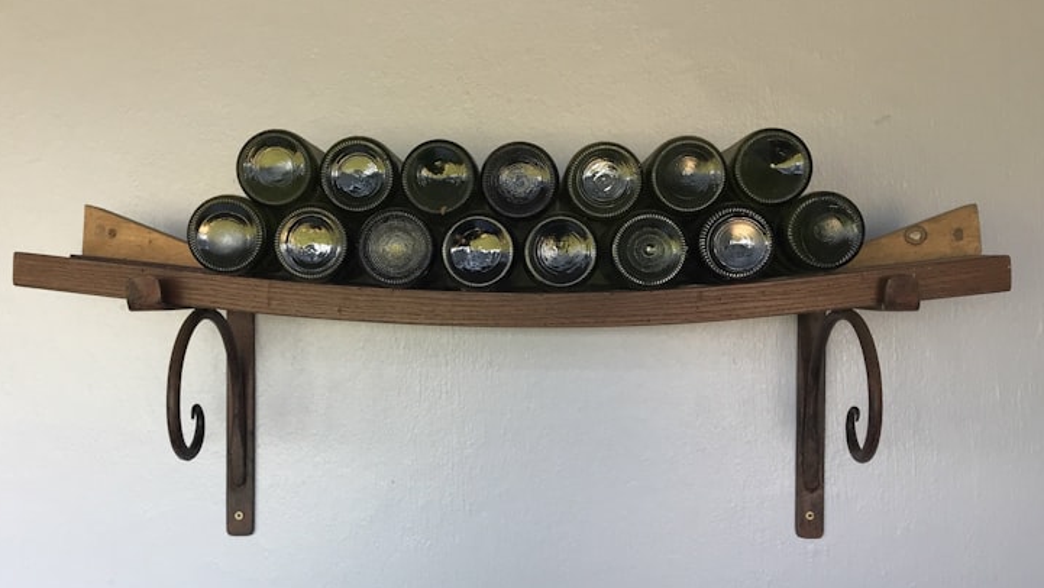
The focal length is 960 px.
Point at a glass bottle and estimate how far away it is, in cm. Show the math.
Pixel: (769, 165)
Opposite edges: (729, 165), (813, 167)
Span in pixels = sqrt((813 - 729)^2 + (167 - 165)^2) = 84 px
True span: about 7.9 cm
Distance from the camera = focal length * true span / span in pixels = 960 * 7.9 / 84 = 90.3 cm
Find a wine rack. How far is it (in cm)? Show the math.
Pixel: (810, 300)
Opposite edges: (13, 278), (1005, 286)
Span in pixels = sqrt((1005 - 13)^2 + (286 - 278)^2) = 992 px
True span: about 92.0 cm
Distance from the camera = focal length * true span / span in pixels = 960 * 92.0 / 992 = 89.0 cm
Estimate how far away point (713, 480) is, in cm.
100.6
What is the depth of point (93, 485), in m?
1.036
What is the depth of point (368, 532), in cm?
101.8
